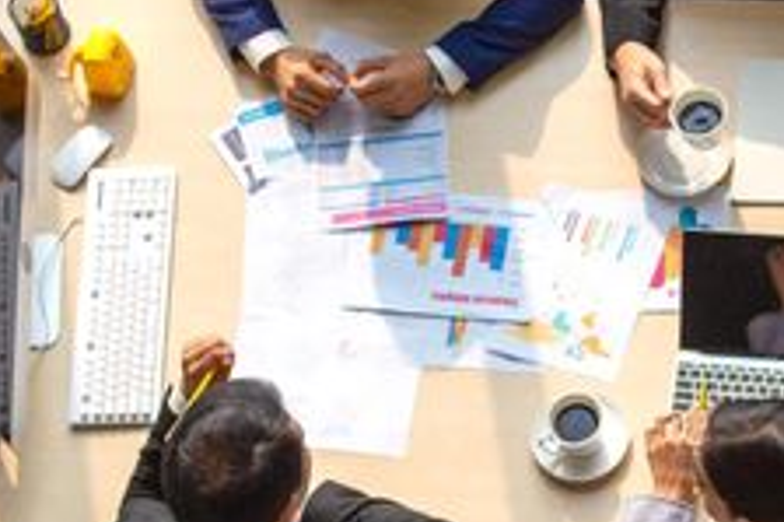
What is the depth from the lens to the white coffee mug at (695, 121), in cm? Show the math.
Opposite edges: (698, 86), (698, 148)
Actual size parallel to the image plane ≈ 9.0 cm
Size in pixels = 148 − 86 = 62 px
Focal length ≈ 2010 px
Distance from the camera = focal length × actual size ÷ size in pixels = 2010 × 9.0 ÷ 62 = 291.8 cm
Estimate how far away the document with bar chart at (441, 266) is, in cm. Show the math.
Opposite edges: (350, 258), (526, 258)
Actual size parallel to the image plane ≈ 25.3 cm
Size in pixels = 526 − 350 = 176 px
Distance from the camera = focal length × actual size ÷ size in pixels = 2010 × 25.3 ÷ 176 = 288.9 cm
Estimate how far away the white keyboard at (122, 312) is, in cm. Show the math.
Opposite edges: (131, 167), (114, 428)
Actual size parallel to the image plane ≈ 38.0 cm
Size in pixels = √((131 − 114)² + (428 − 167)²) = 262 px
Distance from the camera = focal length × actual size ÷ size in pixels = 2010 × 38.0 ÷ 262 = 291.5 cm
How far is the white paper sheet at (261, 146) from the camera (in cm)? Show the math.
Opposite edges: (238, 107), (290, 179)
Actual size parallel to the image plane ≈ 13.4 cm
Size in pixels = √((290 − 238)² + (179 − 107)²) = 89 px
Distance from the camera = focal length × actual size ÷ size in pixels = 2010 × 13.4 ÷ 89 = 302.6 cm
